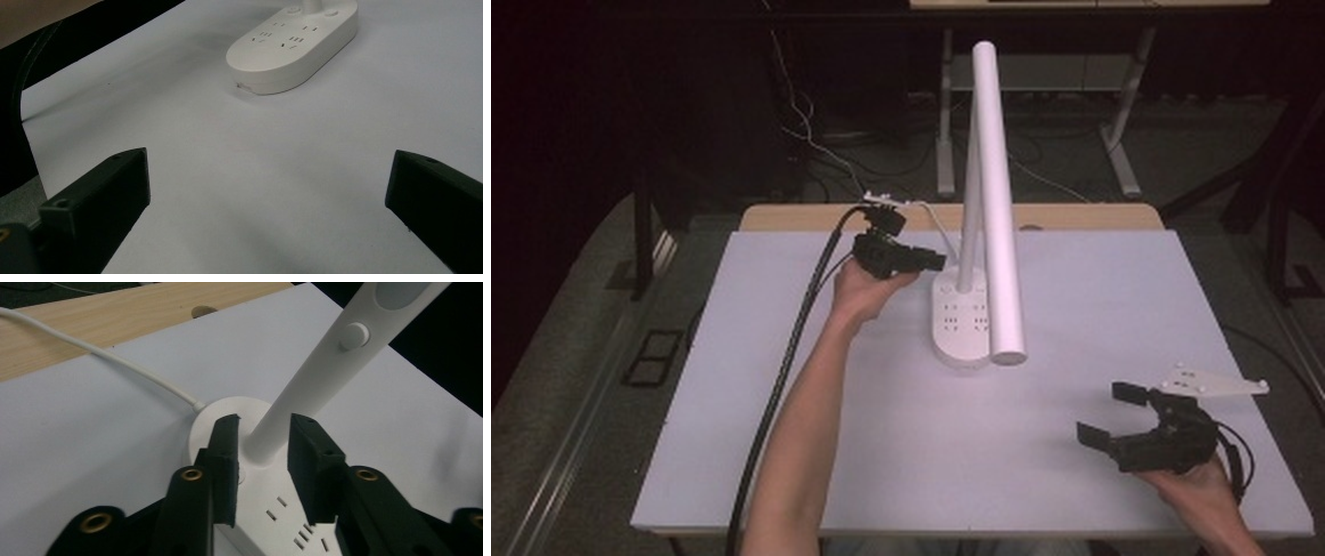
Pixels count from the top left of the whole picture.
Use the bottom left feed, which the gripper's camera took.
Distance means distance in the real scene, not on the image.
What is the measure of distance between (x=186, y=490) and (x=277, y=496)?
11.8cm

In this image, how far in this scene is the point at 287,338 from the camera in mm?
337

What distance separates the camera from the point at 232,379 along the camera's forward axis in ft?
0.85

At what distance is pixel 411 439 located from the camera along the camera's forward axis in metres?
0.31

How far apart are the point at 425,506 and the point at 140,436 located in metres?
0.29

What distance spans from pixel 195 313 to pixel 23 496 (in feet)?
0.90

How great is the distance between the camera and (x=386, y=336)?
0.293 ft

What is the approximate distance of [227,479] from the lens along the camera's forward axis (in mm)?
76

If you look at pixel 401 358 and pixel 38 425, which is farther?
pixel 401 358

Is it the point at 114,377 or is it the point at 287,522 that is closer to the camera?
the point at 287,522

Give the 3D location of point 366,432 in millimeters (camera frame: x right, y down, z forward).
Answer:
(144, 16, 285)

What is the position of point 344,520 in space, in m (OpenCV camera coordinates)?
(0.029, 0.028, 0.069)

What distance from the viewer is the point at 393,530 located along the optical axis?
51 millimetres

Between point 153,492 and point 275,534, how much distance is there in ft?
0.28

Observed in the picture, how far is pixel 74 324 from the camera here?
254 mm

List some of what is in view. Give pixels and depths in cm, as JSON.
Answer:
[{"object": "stem", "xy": [296, 402], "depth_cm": 11.2}]

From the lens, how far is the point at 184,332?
27.4cm

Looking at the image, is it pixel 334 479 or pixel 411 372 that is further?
pixel 411 372
